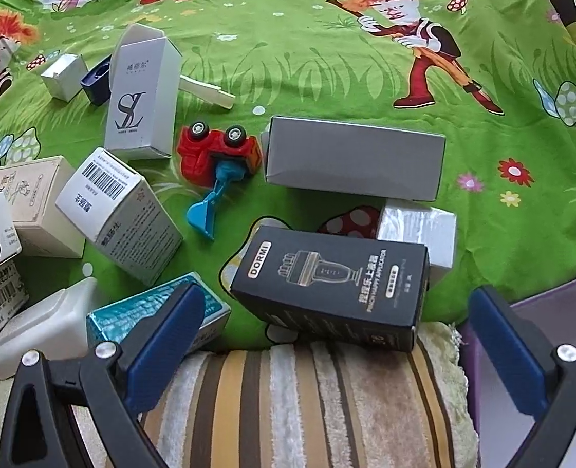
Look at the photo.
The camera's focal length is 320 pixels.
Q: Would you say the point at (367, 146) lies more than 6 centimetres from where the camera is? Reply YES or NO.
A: YES
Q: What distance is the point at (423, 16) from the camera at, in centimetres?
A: 29.4 centimetres
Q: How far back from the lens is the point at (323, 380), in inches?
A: 4.8 inches
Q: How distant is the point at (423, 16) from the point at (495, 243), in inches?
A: 11.8 inches
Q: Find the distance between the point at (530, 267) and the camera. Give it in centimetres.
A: 17.0 centimetres
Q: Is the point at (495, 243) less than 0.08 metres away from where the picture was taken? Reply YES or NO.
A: NO
